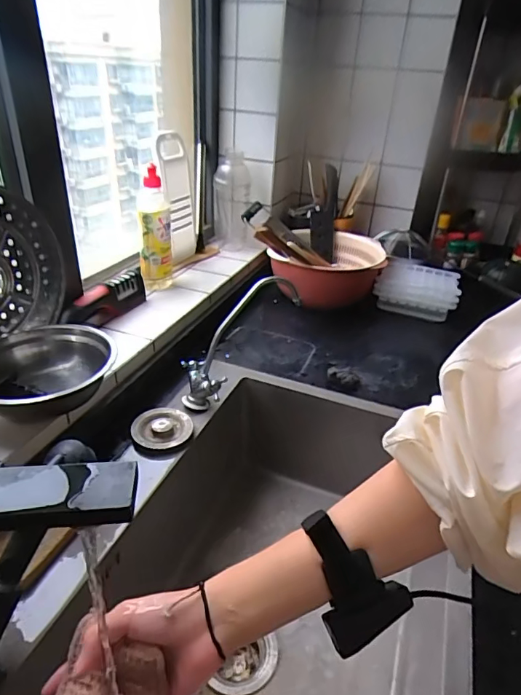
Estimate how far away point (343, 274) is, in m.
1.04
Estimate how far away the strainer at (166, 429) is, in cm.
67.6
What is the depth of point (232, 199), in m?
1.09
